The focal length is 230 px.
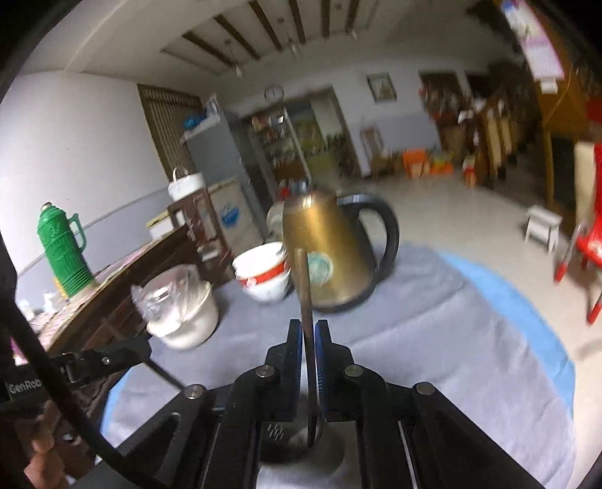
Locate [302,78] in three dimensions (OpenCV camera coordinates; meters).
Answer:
(-0.048, -3.609, 3.390)

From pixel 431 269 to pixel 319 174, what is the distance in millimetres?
4769

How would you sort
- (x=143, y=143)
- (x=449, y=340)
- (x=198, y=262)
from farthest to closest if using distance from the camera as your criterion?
(x=143, y=143) → (x=198, y=262) → (x=449, y=340)

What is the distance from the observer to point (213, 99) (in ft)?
7.299

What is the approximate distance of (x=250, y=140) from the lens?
3.105m

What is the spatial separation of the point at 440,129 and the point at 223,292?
201.52 inches

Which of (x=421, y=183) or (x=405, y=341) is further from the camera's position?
(x=421, y=183)

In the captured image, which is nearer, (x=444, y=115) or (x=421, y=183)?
(x=421, y=183)

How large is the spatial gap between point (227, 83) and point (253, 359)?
469.8 cm

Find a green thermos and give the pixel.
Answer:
(62, 248)

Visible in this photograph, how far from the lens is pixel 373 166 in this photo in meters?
4.035

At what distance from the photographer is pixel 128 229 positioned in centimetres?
152.5

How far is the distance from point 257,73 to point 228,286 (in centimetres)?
467.1

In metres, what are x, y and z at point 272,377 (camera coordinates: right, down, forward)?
(-0.012, 0.041, 0.078)

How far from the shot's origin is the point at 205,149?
250.8 centimetres

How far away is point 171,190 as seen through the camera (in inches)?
65.19

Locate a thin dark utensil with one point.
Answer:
(305, 286)

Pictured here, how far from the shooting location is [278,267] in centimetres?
46.6

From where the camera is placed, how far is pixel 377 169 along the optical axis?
401.9 centimetres

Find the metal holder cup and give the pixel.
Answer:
(301, 448)
